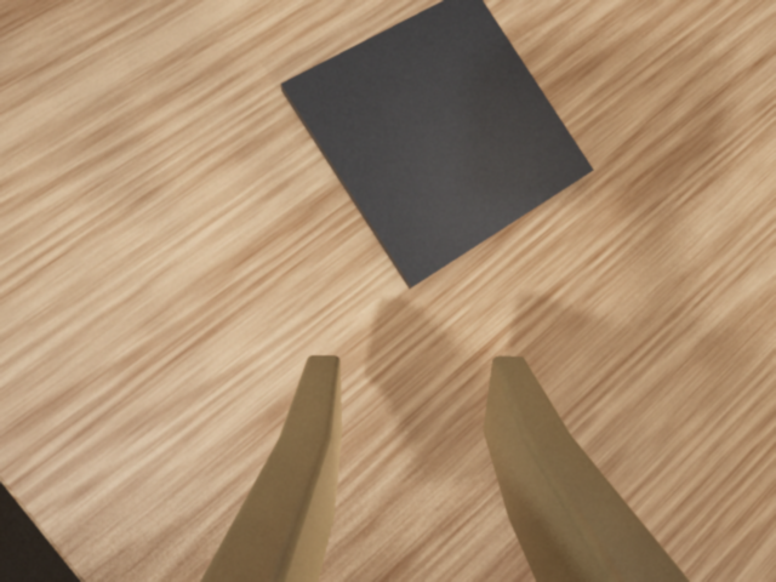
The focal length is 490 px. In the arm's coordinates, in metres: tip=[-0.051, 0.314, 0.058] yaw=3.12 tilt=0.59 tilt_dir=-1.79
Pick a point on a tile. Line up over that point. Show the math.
Tile: pixel (437, 133)
Spot straight below the gripper: (388, 384)
Error right in the image ≈ 0.016 m
Error up in the image ≈ 0.085 m
Image right, in the arm's axes = (cos(yaw), sin(yaw)) = (cos(3.12), sin(3.12)) = (-1.000, 0.022)
Image up, in the arm's axes = (-sin(yaw), cos(yaw)) = (-0.022, -1.000)
Move = error right × image right + error up × image up = 0.016 × (-1.000, 0.022) + 0.085 × (-0.022, -1.000) = (-0.018, -0.085) m
New position = tip + move = (-0.051, 0.314) + (-0.018, -0.085) = (-0.069, 0.229) m
Distance to move = √((-0.018)² + (-0.085)²) = 0.087 m
Lined up before the move (within 0.02 m)? 0.087 ≥ 0.02, so no
